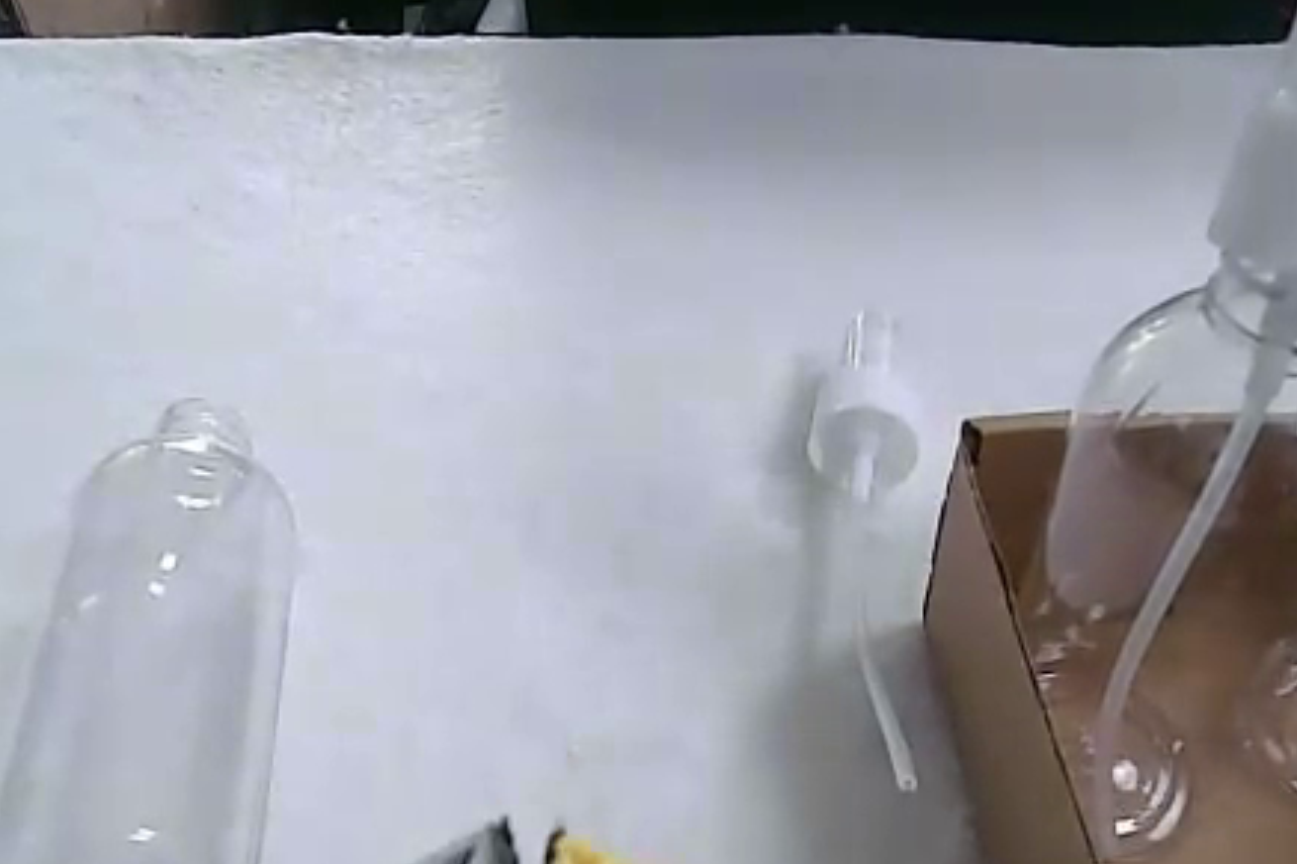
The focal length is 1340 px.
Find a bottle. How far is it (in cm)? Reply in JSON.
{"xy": [129, 812], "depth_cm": 23.8}
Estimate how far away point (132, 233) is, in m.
0.358
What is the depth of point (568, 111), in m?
0.394
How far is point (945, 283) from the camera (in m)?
0.337
